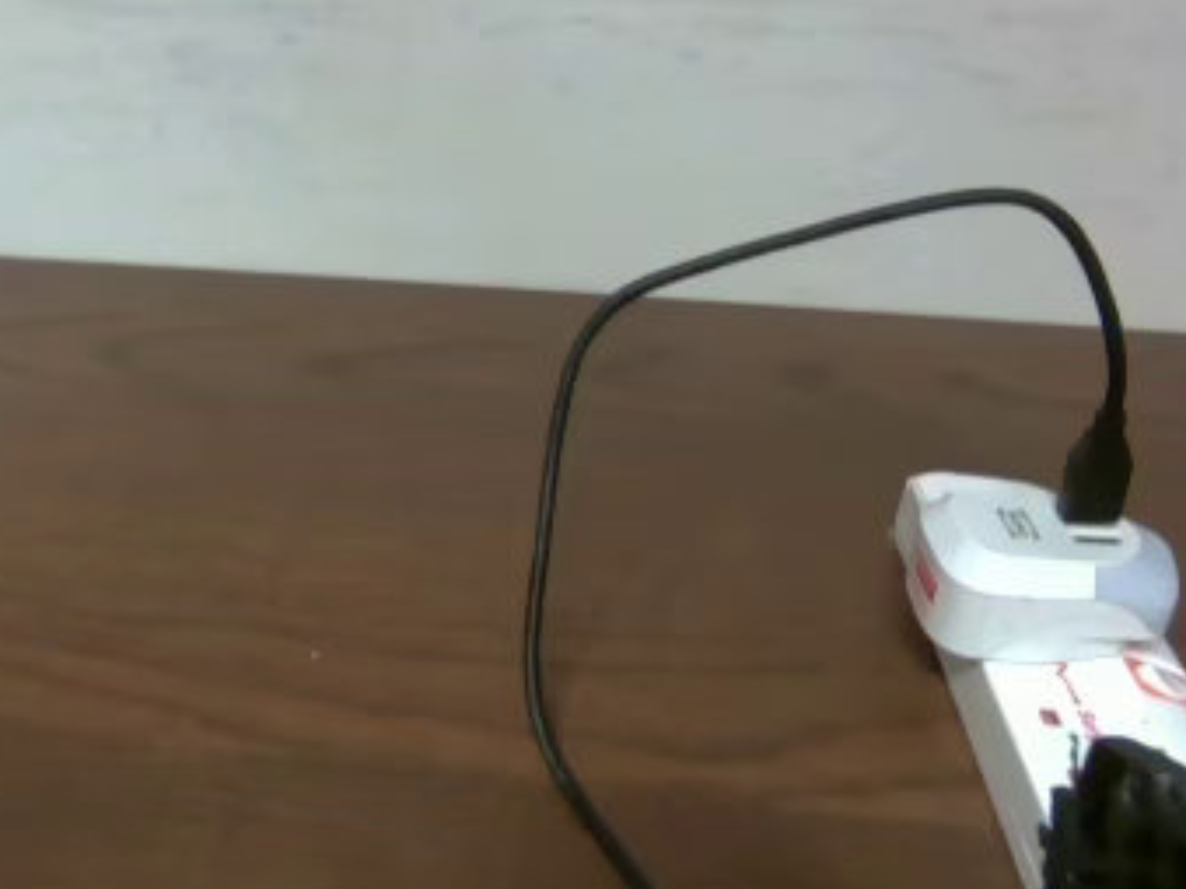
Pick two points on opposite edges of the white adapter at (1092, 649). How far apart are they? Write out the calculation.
Actual size ~ 6.6 cm
Edges: (955, 704), (1169, 619)
Size in the image = sqrt((1169 - 955)**2 + (704 - 619)**2) = 230 px
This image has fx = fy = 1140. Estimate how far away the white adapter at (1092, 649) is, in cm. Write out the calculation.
Distance = focal length * actual size / size in the image = 1140 * 6.6 / 230 = 32.7 cm
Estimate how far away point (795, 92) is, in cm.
55.0
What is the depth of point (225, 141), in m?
0.60
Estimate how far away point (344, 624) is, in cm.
38.0
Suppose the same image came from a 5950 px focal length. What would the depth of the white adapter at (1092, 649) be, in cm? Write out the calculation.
Distance = focal length * actual size / size in the image = 5950 * 6.6 / 230 = 170.7 cm
